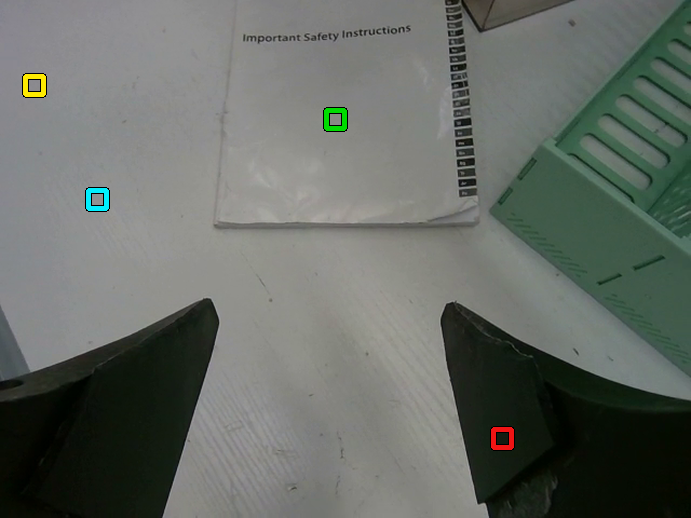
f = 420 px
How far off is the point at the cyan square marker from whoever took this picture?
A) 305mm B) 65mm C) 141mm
A
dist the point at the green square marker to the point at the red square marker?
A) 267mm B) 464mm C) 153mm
A
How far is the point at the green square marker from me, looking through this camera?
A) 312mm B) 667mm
A
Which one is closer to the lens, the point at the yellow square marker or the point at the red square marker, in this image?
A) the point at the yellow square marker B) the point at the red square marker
B
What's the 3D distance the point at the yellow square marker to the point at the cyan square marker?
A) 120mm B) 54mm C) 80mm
A
